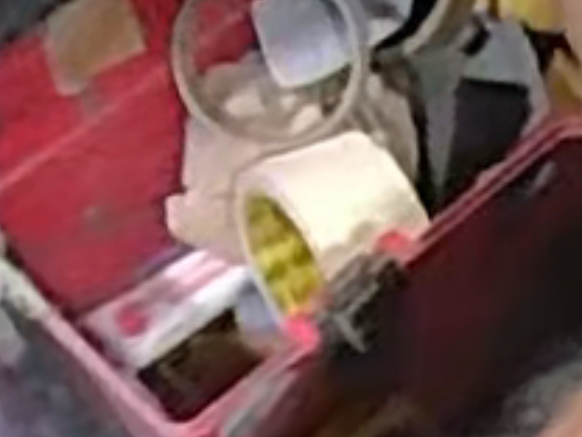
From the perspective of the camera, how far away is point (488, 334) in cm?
74.6

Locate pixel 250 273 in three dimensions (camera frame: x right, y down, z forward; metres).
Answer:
(-0.018, 0.024, 0.836)

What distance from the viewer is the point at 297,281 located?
2.728 feet

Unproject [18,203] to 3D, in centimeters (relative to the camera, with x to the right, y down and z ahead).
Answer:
(-11.3, -0.7, 78.9)

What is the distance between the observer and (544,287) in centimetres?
74.9

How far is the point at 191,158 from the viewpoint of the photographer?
2.694ft

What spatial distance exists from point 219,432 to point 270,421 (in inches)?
1.08

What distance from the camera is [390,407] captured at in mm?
738

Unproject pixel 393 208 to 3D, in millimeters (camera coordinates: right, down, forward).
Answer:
(42, -4, 775)

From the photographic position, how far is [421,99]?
32.14 inches

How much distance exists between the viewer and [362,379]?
0.718 meters

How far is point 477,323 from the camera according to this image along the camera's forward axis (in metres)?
0.735

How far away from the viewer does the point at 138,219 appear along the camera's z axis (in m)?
0.835
